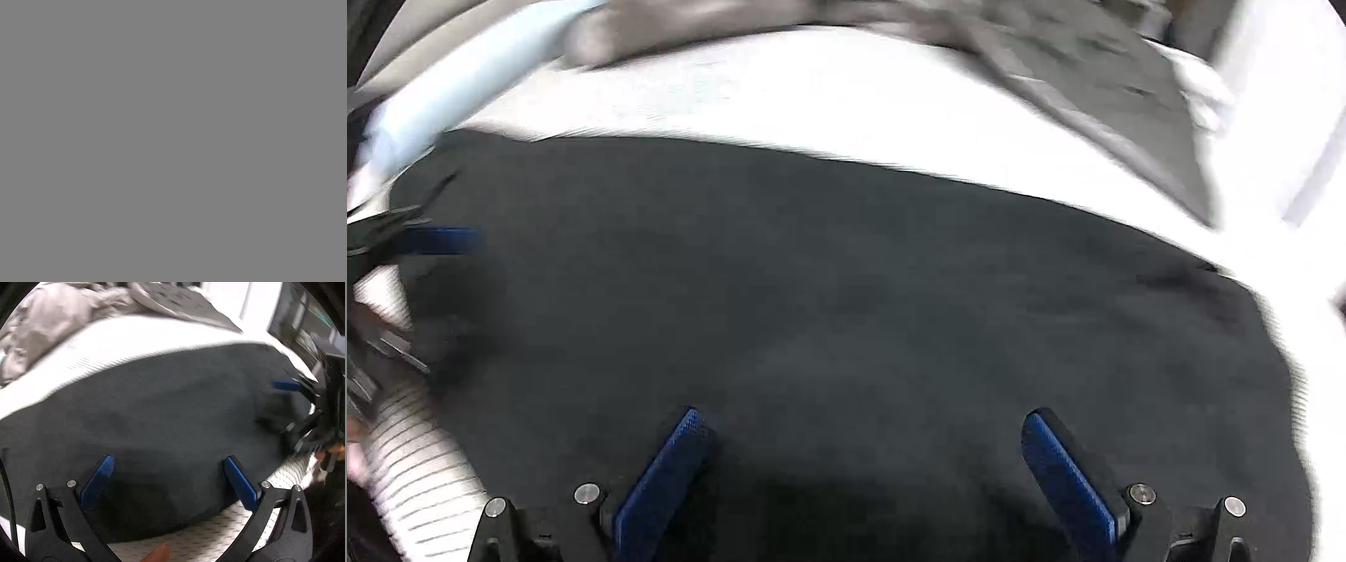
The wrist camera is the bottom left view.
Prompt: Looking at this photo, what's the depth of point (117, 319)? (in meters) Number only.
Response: 0.495

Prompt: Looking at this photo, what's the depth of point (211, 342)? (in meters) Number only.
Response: 0.390

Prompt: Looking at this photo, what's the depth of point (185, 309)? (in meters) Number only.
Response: 0.501

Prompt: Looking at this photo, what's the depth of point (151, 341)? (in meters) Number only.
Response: 0.358

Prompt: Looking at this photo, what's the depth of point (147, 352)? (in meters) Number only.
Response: 0.317

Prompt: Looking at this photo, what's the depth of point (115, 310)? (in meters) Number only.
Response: 0.495

